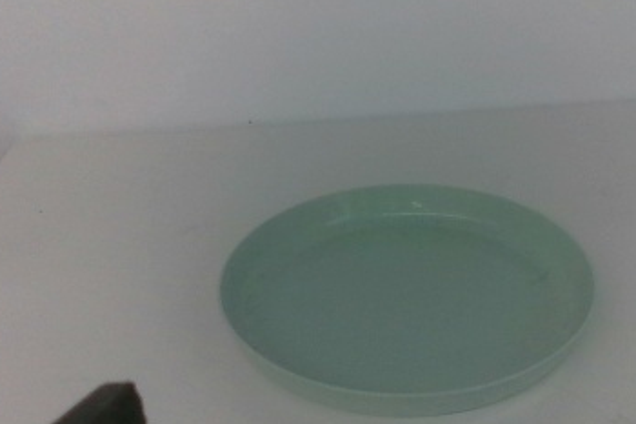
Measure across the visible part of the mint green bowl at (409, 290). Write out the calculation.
Real span ≈ 18.0 cm
Edges: (222, 301), (591, 301)
Span in pixels = 591 − 222 = 369 px
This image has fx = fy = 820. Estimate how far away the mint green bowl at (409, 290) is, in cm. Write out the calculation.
Distance from the camera = focal length × real span ÷ span in pixels = 820 × 18.0 ÷ 369 = 40.0 cm
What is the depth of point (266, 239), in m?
0.45
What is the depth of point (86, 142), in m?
0.62
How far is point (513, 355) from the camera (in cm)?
37.6
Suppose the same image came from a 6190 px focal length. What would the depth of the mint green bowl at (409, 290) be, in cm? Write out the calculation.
Distance from the camera = focal length × real span ÷ span in pixels = 6190 × 18.0 ÷ 369 = 302.0 cm
